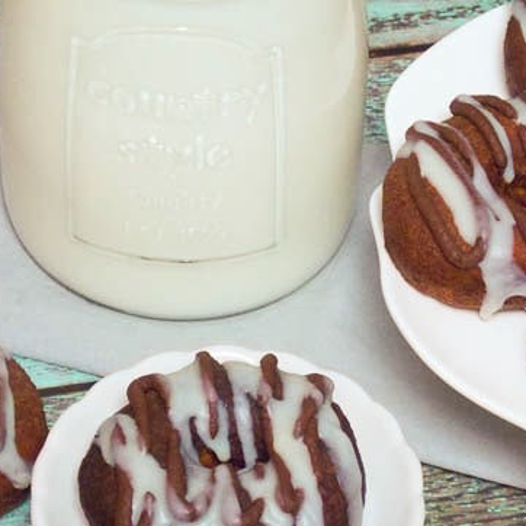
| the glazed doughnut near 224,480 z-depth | 61 centimeters |
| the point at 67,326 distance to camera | 72 centimeters |
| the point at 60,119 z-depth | 67 centimeters |
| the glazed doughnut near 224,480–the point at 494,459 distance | 12 centimeters |
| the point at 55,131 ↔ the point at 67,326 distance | 8 centimeters |
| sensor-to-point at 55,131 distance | 67 centimeters |
